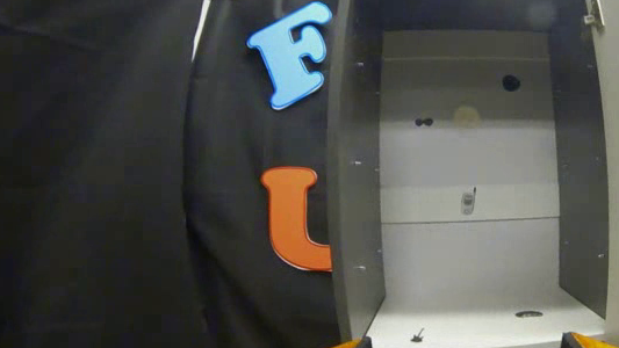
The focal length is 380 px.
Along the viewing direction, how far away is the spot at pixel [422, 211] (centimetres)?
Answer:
64.7 cm
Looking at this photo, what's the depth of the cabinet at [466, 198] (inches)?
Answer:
24.4 in
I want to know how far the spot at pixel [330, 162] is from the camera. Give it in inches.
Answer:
16.6 in
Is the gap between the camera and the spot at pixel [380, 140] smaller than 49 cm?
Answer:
No
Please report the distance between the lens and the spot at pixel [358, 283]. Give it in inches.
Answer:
18.1 in
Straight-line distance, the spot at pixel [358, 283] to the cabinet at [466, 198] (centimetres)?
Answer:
29.5 cm
